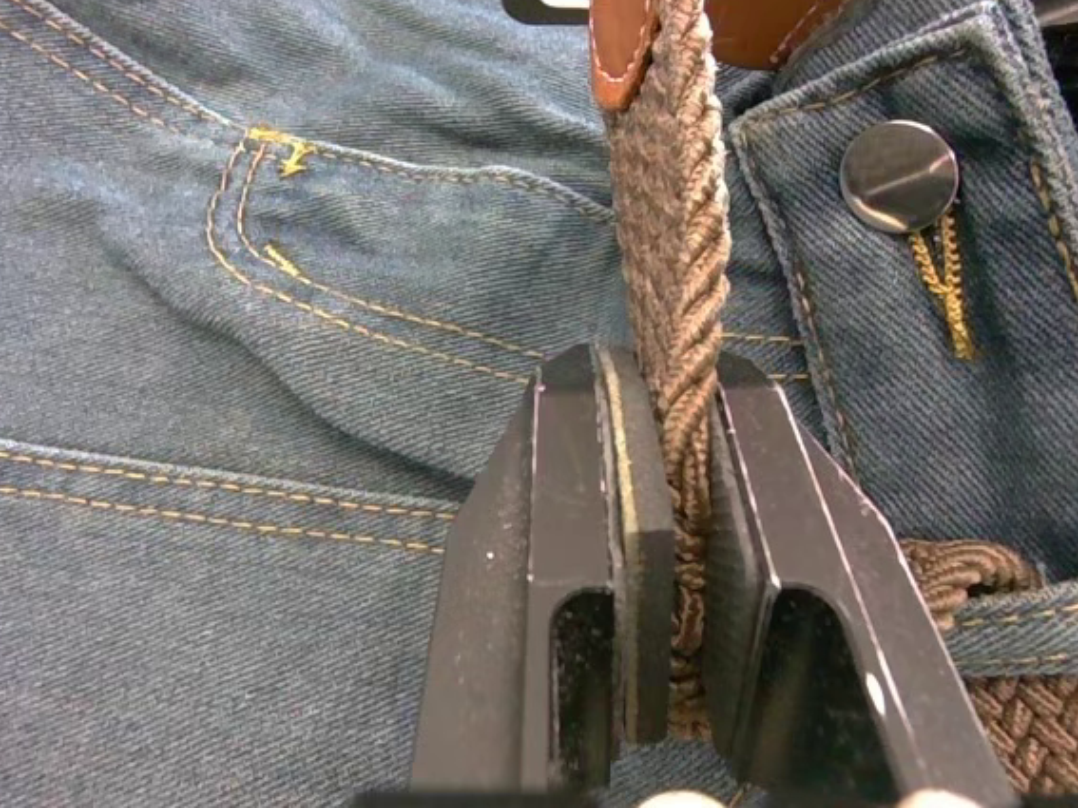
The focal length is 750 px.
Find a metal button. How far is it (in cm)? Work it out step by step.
Location: (902, 173)
Edges: (839, 177), (959, 177)
Size in the image = 959 - 839 = 120 px
True size ~ 1.5 cm
Depth = focal length * true size / size in the image = 750 * 1.5 / 120 = 9.4 cm
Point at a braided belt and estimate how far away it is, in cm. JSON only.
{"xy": [664, 276], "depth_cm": 7.4}
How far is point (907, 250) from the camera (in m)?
0.10
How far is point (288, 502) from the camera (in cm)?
11.2
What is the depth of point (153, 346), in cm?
12.4
